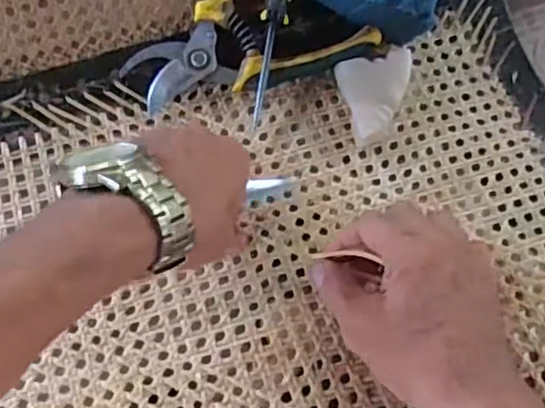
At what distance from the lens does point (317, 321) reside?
409 mm

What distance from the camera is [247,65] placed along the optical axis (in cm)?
47.3

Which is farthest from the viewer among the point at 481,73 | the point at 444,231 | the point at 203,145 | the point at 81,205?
the point at 481,73

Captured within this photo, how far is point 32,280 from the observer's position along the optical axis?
251 mm

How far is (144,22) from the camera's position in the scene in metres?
0.48

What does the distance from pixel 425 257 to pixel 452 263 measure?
0.01m

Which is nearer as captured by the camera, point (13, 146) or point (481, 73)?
point (13, 146)

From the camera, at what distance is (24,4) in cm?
46.5

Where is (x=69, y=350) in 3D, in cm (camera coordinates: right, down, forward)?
(-12.8, 9.2, 40.0)

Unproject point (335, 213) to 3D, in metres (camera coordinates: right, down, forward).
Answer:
(0.044, 0.007, 0.445)

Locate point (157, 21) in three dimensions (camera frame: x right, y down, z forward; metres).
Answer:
(-0.089, -0.141, 0.482)

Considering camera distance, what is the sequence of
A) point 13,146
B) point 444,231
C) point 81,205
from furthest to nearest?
point 13,146 > point 444,231 > point 81,205

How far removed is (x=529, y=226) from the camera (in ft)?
1.45

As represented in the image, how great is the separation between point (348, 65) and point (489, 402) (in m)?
0.26

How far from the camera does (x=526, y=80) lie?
20.16 inches

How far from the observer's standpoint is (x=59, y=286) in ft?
0.84

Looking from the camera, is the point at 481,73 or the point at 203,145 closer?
the point at 203,145

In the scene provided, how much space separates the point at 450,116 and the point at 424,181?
0.216ft

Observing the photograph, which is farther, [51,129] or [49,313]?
[51,129]

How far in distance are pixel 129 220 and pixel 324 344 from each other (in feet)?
0.57

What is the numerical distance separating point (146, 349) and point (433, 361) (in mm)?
176

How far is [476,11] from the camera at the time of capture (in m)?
0.52

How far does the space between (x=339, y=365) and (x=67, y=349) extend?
0.559ft
